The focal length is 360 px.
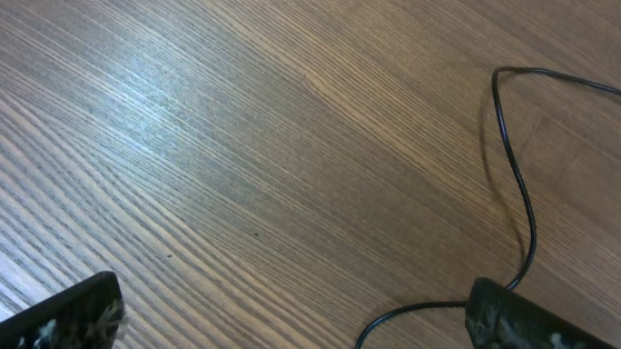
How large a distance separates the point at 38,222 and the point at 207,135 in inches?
4.46

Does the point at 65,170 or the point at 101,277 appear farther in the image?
the point at 65,170

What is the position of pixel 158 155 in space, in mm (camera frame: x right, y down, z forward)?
(-98, -13, 228)

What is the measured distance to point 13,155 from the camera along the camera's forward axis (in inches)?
8.39

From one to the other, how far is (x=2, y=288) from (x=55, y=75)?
133 millimetres

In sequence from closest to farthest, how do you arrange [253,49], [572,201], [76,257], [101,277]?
[101,277], [76,257], [253,49], [572,201]

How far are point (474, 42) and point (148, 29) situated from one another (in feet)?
0.803

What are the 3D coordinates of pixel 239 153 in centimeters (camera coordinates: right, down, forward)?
(-4.7, -1.4, 23.8)

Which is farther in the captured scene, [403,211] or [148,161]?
[403,211]

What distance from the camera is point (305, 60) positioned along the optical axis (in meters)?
0.257

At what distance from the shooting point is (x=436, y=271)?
0.819ft

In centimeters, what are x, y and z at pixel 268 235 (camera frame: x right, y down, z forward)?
(-2.7, 3.9, 23.3)

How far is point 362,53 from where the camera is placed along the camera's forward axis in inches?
10.49

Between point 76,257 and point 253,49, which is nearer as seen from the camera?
point 76,257

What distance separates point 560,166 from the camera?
11.07 inches

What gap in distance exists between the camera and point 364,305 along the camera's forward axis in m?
0.237

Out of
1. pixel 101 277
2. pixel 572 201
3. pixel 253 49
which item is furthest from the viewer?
pixel 572 201

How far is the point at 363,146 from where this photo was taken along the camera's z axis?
0.254 m

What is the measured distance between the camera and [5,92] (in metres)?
0.217

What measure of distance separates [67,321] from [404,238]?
0.211 metres

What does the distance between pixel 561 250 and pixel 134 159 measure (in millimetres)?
307

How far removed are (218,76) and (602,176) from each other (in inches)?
11.89

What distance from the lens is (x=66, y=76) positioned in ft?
0.740
